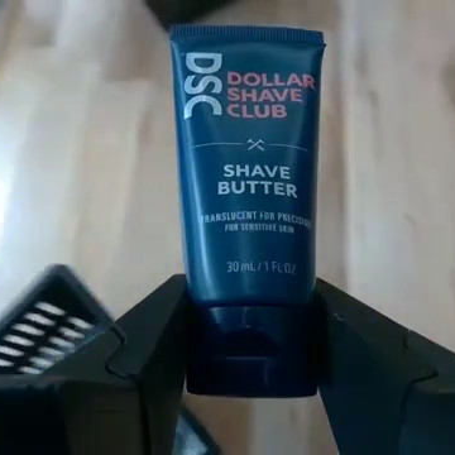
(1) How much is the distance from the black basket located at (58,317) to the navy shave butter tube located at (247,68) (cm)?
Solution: Best guess: 14.8 cm.
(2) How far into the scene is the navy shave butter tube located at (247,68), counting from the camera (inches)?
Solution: Estimated at 4.3 in.
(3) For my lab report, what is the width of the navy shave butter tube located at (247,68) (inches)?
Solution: 1.3 in wide.
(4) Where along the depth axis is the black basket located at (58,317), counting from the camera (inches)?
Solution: The black basket located at (58,317) sits about 7.8 in away.
